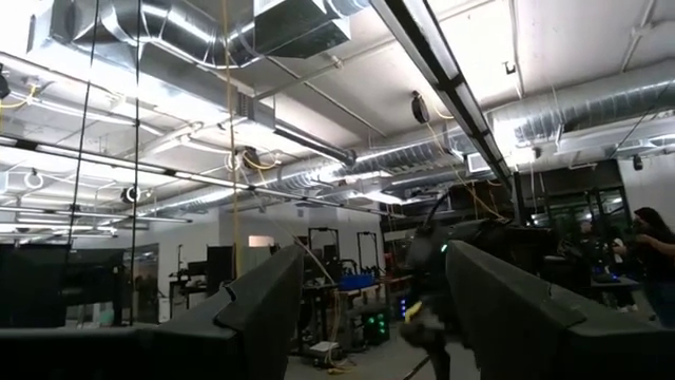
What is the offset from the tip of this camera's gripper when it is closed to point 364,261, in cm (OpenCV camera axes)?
(36.5, 103.9, 521.1)

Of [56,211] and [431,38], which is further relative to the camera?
[56,211]

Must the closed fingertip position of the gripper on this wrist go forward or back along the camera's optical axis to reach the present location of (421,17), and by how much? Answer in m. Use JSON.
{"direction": "forward", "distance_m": 1.431}

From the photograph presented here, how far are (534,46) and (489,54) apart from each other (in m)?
0.388

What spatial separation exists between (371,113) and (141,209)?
4.076 m

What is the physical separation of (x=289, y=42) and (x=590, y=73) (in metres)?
3.219

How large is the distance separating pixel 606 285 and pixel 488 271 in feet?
11.088

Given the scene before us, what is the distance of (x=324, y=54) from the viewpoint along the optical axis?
9.932 ft

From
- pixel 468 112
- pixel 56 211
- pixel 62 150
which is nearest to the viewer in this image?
pixel 468 112

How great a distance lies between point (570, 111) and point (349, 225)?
3.308 m

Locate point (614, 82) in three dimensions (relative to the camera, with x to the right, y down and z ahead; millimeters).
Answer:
(2748, -1105, 3382)

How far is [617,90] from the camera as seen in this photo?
332.9 cm

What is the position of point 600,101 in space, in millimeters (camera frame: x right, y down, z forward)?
(2620, -918, 3396)

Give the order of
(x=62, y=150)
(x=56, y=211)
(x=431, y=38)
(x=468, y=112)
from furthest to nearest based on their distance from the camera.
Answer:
(x=56, y=211) > (x=62, y=150) > (x=468, y=112) > (x=431, y=38)

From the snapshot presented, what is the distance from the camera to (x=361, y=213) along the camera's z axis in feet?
18.301

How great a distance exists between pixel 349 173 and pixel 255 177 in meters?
1.408

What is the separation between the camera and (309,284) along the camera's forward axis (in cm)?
427.0

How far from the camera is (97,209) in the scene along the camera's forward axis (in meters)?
5.141

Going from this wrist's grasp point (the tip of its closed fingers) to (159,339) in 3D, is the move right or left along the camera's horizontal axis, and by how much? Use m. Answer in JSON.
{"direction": "left", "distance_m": 0.031}

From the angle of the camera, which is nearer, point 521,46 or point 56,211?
point 521,46

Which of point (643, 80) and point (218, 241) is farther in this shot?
point (218, 241)

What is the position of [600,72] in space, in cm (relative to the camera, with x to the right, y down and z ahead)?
(267.4, -124.1, 346.5)

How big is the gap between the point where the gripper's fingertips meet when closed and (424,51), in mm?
1880

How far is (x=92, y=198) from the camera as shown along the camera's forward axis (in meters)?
5.124

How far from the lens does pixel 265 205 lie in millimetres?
5671

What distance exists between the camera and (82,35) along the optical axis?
2011mm

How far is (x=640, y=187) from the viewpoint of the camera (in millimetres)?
4544
